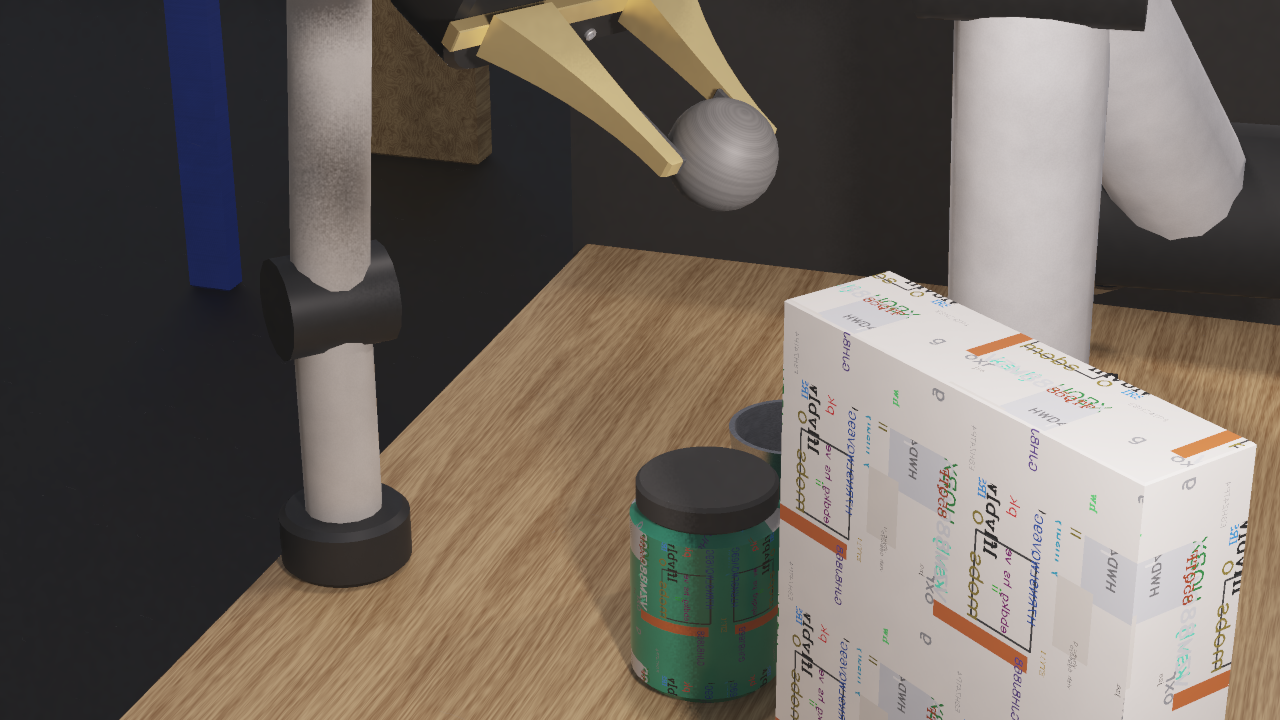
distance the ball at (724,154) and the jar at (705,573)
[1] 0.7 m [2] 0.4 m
[2]

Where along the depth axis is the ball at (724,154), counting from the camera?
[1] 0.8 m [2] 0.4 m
[1]

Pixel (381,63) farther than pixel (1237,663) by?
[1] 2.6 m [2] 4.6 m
[1]

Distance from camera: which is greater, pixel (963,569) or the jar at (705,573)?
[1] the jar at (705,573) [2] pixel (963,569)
[1]

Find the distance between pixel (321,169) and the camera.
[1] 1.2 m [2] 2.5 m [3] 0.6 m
[1]

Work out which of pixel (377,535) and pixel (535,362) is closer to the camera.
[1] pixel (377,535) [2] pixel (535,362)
[1]

